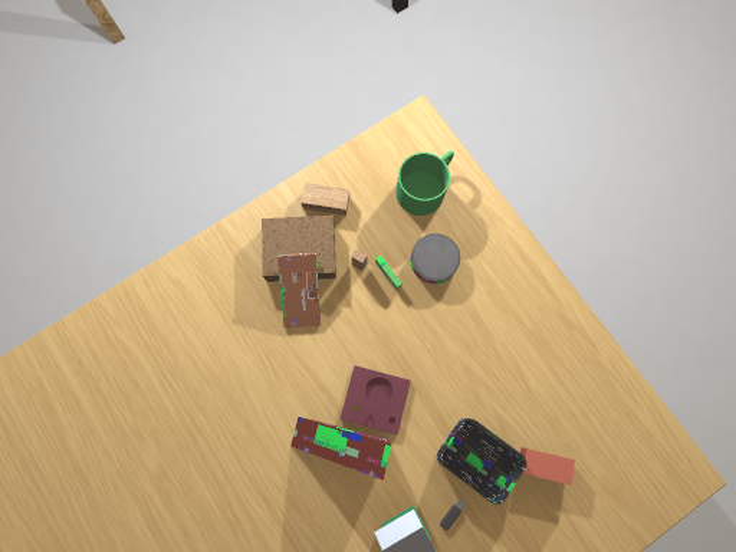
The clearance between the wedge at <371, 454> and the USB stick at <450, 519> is 12.6 cm.
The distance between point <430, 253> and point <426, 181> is 15.0 cm.
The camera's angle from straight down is 13 degrees.
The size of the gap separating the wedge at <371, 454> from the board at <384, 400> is 1.0 cm.
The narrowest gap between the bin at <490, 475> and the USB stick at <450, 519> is 2.6 cm.
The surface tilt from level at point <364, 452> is 46 degrees.
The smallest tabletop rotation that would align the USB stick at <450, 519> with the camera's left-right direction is 50 degrees.
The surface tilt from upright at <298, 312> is 62 degrees.
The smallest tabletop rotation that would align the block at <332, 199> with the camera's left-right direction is 9 degrees.
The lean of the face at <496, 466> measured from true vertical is 90 degrees.
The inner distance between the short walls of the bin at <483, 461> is 11.3 cm.
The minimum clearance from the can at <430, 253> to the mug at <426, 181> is 4.5 cm.
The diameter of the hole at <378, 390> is 4.6 cm.
